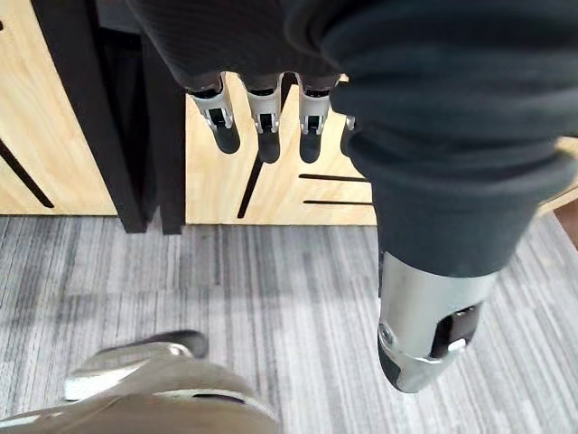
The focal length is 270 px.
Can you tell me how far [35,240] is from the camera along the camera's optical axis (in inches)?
23.08

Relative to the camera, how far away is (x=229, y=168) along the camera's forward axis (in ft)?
1.474

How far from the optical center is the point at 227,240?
71.1 centimetres

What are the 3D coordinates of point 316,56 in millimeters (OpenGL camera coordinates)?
(5, 42, -68)

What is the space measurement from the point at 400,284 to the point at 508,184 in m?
0.039

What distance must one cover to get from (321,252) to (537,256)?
34.80 inches

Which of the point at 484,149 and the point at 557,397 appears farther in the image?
the point at 557,397

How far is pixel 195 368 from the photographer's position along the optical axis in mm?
267

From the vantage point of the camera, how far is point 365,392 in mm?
640

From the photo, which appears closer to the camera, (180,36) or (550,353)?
(180,36)

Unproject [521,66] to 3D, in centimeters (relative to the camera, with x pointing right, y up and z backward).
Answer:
(3.5, 2.4, -4.2)

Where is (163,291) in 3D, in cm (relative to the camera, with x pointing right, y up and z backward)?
(-29.5, -14.7, -60.9)

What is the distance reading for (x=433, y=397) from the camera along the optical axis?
27.14 inches

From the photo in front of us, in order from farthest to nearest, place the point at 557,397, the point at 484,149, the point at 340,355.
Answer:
the point at 557,397 > the point at 340,355 > the point at 484,149

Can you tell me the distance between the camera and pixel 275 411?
562 millimetres

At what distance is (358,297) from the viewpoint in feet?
2.451

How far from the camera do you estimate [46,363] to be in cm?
49.8

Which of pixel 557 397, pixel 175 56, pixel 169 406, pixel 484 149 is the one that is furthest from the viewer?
pixel 557 397

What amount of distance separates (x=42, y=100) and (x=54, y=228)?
1.379 ft

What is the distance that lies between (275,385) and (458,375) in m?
0.508

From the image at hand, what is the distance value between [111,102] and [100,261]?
1.369 ft

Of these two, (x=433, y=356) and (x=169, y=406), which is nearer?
(x=433, y=356)
